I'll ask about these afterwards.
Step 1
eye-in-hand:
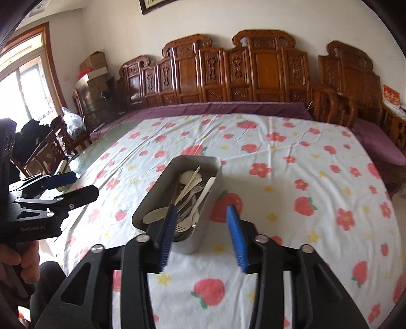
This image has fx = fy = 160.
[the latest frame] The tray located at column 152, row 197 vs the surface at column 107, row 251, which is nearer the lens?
the surface at column 107, row 251

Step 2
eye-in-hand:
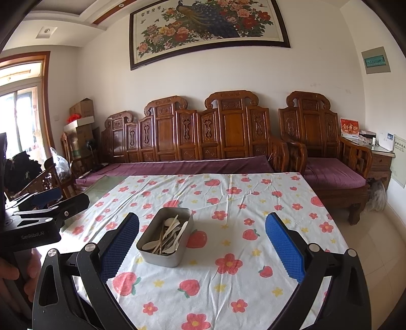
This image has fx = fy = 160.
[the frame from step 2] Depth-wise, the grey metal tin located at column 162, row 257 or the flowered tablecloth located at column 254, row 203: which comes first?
the grey metal tin

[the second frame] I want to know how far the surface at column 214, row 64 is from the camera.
50.9 inches

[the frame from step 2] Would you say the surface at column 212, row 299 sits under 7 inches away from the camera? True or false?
false

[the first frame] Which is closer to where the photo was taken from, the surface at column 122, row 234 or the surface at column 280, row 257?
the surface at column 280, row 257

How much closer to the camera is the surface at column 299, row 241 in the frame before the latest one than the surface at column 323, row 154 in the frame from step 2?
38.6 inches

